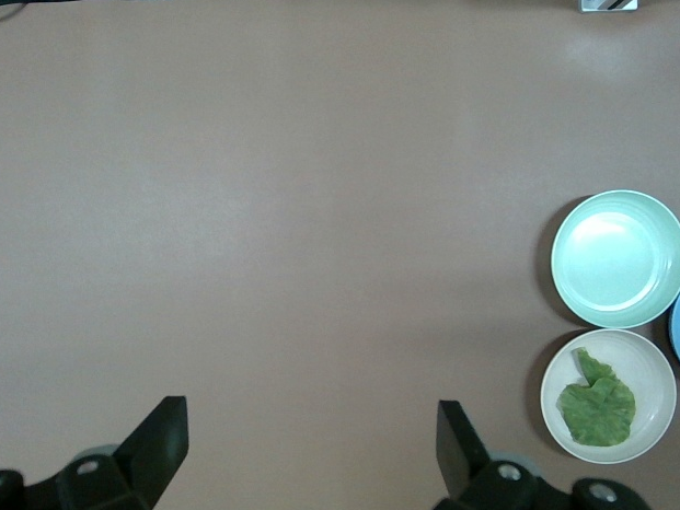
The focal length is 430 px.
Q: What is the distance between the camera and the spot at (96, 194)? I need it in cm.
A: ~60.3 cm
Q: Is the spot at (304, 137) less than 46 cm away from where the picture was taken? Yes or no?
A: no
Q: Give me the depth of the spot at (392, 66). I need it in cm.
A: ~60.9 cm
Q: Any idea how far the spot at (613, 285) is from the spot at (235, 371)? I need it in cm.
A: ~56.5 cm
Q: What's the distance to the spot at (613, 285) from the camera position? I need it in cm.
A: ~61.5 cm
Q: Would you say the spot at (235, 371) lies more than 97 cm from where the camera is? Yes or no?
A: no
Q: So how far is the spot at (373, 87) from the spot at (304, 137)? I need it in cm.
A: ~12.2 cm
